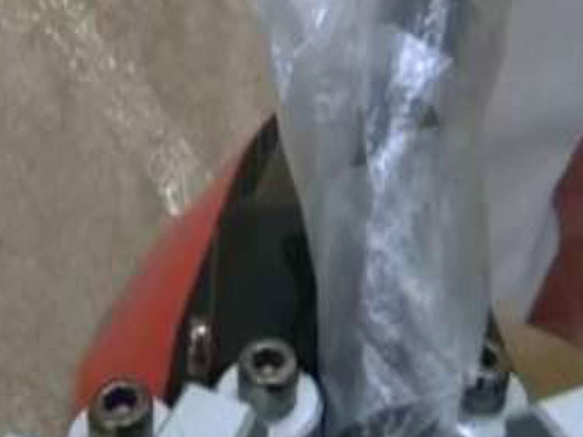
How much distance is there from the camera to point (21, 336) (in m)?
0.454

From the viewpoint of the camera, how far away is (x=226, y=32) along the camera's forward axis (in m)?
0.593

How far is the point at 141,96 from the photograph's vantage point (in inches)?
21.34

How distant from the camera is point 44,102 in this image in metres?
0.512

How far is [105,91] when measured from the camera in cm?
53.2

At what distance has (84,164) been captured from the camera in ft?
1.664

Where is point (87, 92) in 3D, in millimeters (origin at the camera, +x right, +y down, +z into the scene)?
(-147, -69, 526)

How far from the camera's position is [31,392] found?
0.445 m

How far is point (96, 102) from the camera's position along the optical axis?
52.6 cm

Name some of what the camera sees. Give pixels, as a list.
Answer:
- crinkled clear bag (394, 23)
